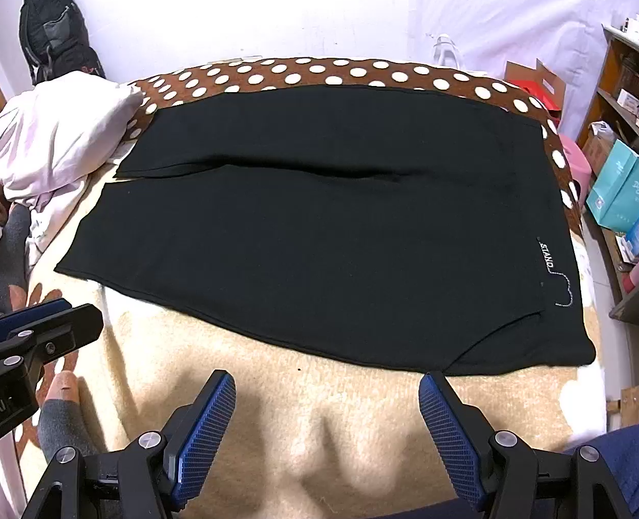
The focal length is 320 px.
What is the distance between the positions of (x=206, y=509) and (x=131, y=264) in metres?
0.246

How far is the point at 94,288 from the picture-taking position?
0.907ft

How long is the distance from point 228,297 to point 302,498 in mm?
170

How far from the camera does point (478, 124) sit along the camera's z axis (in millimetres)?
342

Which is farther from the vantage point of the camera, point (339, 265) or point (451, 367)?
point (339, 265)

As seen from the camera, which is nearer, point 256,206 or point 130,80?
point 256,206

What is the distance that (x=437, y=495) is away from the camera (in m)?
0.158

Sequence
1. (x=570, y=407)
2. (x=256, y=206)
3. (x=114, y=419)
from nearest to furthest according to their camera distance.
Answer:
(x=570, y=407)
(x=114, y=419)
(x=256, y=206)

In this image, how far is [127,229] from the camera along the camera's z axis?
0.326 meters

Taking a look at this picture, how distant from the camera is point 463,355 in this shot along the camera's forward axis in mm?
209

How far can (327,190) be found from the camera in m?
0.313

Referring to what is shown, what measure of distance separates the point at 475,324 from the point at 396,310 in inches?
2.58

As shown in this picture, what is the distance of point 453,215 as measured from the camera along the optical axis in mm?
280

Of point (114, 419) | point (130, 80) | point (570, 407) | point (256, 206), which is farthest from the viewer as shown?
point (130, 80)

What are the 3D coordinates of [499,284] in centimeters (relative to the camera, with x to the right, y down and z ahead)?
(15.3, 1.8, 23.6)

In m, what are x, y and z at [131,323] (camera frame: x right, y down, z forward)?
(-0.180, 0.056, 0.257)

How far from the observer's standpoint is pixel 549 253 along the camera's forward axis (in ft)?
0.824

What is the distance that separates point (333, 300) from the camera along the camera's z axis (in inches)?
9.64

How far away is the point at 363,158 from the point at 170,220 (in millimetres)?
221

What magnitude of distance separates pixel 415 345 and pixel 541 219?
0.683 ft

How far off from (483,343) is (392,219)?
0.136 m

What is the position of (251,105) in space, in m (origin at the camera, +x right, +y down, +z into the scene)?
(-0.097, -0.226, 0.411)

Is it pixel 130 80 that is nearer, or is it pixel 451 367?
pixel 451 367
